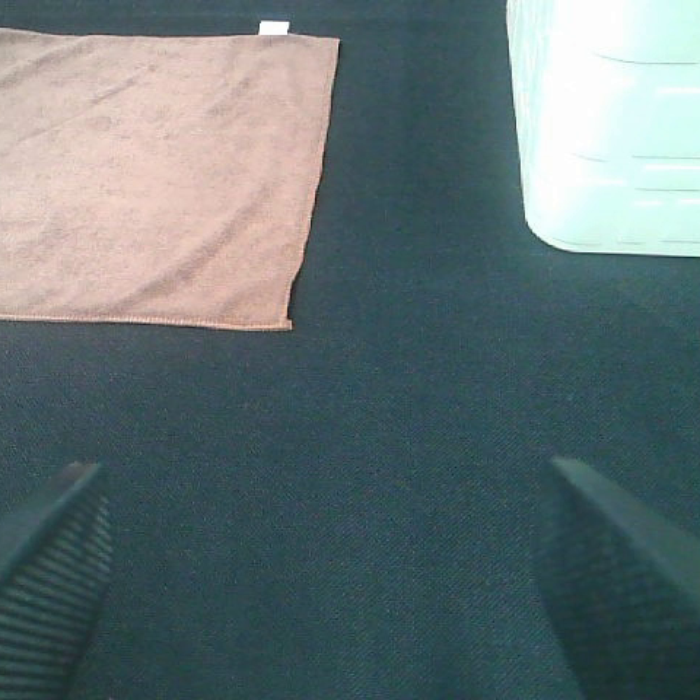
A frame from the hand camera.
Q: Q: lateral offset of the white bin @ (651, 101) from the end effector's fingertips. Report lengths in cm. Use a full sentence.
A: Compared with the fingertips, the white bin @ (651, 101) sits off to the side by 17.4 cm right.
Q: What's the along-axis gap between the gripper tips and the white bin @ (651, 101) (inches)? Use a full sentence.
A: In the gripper's forward direction, the gap from the tips to the white bin @ (651, 101) measures 11.2 in.
